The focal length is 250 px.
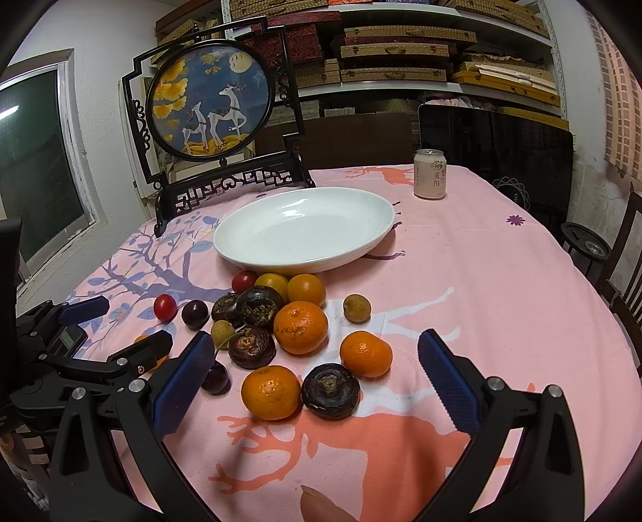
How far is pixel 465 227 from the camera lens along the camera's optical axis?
12.44 inches

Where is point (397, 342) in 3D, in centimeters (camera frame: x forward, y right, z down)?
(19.0, 6.6, 6.6)

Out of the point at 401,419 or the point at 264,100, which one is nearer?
the point at 401,419

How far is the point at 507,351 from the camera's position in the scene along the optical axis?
5.94 inches

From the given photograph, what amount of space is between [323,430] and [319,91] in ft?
4.277

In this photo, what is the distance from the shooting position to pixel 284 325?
0.187m

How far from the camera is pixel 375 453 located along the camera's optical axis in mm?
117

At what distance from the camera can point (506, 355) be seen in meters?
0.148

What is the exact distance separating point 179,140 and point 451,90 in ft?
3.959

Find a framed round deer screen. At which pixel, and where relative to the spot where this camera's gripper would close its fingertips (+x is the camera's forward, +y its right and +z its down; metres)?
[209, 109], offset (0.310, -0.245, -0.382)

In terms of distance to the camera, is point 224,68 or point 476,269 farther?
point 224,68

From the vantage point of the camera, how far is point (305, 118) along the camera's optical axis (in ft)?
3.711

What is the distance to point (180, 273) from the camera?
1.043ft

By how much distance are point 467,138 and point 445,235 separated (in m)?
0.934

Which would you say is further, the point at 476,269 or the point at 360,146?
the point at 360,146

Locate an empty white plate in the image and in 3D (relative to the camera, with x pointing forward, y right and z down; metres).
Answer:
(305, 229), at (0.368, -0.018, -0.050)

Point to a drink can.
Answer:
[430, 179]

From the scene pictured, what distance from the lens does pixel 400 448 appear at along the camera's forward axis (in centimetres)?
11.6

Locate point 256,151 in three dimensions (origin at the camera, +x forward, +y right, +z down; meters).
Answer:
(1.228, -0.337, -0.605)

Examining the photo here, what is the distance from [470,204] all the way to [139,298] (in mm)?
553
